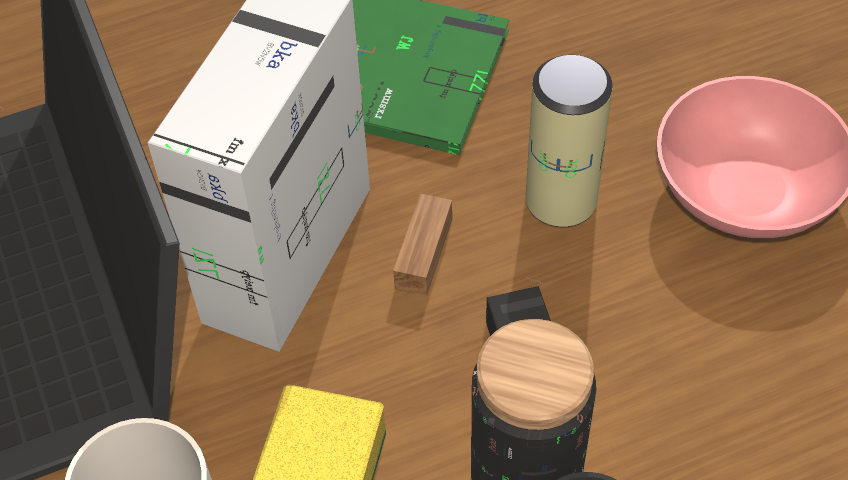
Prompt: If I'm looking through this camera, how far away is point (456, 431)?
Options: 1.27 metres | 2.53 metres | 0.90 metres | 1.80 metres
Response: 0.90 metres

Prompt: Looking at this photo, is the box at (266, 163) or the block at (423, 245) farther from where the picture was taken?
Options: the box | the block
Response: the block

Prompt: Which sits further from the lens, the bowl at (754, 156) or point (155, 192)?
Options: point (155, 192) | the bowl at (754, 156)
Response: the bowl at (754, 156)

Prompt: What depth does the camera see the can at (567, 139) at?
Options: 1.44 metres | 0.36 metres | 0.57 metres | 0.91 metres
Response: 0.91 metres

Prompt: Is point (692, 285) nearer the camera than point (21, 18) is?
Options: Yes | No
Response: Yes

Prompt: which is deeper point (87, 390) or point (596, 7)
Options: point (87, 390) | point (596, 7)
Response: point (596, 7)

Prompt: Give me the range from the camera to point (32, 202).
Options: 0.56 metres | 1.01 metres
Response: 1.01 metres

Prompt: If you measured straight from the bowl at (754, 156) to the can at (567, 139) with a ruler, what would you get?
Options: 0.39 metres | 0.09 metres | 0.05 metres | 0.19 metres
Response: 0.19 metres

